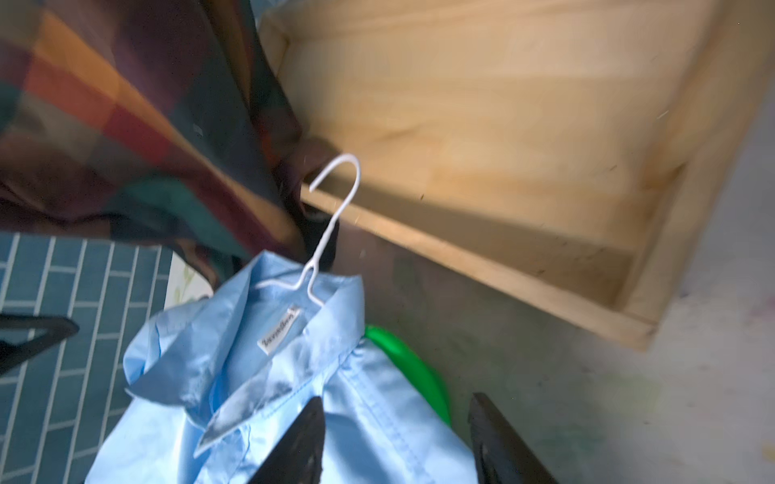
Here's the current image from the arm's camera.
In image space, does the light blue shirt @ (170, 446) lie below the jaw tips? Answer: yes
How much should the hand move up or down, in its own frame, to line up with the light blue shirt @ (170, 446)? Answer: down by 12.0 centimetres
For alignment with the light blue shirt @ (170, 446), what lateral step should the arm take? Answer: left by 16.2 centimetres
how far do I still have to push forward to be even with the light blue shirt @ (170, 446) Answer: 5.4 centimetres
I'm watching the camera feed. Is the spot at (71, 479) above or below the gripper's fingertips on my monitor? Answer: below
